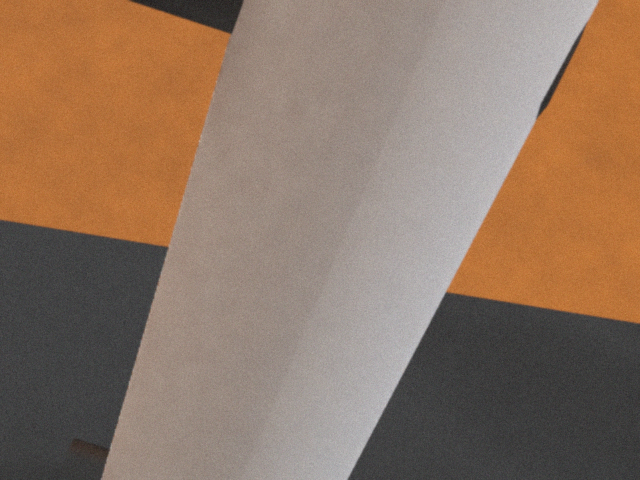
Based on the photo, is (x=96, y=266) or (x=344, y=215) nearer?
(x=344, y=215)

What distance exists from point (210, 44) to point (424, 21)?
66.70 inches

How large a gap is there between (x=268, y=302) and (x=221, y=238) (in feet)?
0.069

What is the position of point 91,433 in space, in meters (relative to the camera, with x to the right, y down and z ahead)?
(-0.104, 0.088, 0.905)

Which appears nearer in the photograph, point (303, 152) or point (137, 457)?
point (303, 152)

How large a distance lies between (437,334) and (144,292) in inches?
5.59

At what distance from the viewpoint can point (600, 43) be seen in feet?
7.195

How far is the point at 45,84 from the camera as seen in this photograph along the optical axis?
6.712 ft

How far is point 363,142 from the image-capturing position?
1.505 feet

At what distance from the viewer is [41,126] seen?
202.5 cm

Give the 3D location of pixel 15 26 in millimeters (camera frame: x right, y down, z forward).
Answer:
(-316, -221, 2068)

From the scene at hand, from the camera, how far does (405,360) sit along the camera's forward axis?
0.580m

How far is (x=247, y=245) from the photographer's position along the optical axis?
20.14 inches

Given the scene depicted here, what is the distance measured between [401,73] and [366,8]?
19 millimetres

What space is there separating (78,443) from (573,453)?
0.894 feet

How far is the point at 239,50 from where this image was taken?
47.8cm

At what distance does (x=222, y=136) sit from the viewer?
1.643 ft

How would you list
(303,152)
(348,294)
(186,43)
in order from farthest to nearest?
(186,43), (348,294), (303,152)

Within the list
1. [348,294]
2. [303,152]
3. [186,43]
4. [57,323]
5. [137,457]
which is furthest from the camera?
[186,43]

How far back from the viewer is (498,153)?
47.5cm

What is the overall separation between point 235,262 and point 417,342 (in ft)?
0.262

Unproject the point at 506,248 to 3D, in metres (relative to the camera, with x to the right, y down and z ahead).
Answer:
(0.193, 0.009, 2.064)
